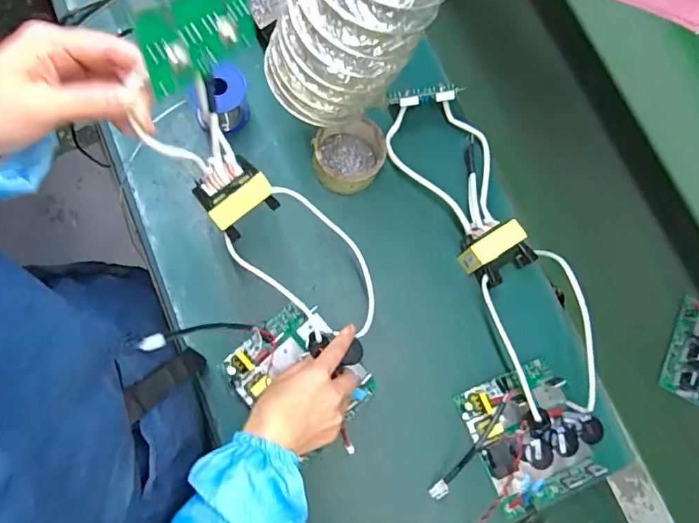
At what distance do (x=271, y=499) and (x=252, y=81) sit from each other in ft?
1.61

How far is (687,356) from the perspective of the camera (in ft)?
2.10

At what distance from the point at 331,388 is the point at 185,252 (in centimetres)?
24.8

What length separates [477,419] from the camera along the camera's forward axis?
58.6 cm

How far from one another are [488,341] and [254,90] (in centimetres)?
42.5

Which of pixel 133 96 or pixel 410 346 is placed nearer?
pixel 133 96

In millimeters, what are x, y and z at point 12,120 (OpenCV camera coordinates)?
(-195, -81, 280)

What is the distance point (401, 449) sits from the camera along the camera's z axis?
589 millimetres

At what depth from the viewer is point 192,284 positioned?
585 millimetres

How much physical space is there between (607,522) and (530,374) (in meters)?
0.18

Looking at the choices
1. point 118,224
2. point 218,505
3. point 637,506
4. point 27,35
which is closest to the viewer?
point 27,35

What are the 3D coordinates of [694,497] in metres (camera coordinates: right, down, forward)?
(0.392, 0.268, 0.621)

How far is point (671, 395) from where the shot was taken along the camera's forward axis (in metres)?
0.64

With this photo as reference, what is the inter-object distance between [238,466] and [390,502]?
0.806 feet

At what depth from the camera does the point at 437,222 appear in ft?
2.06

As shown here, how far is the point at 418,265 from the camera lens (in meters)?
0.63

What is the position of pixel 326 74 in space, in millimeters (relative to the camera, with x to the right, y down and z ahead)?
(-20, -156, 418)

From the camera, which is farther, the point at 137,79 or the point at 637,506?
the point at 637,506

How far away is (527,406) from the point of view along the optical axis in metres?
0.58

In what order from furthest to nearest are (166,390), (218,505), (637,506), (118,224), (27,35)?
1. (118,224)
2. (637,506)
3. (166,390)
4. (218,505)
5. (27,35)

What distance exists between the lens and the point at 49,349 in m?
0.28

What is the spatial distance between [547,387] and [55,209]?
1318 millimetres

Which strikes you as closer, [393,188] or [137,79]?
[137,79]
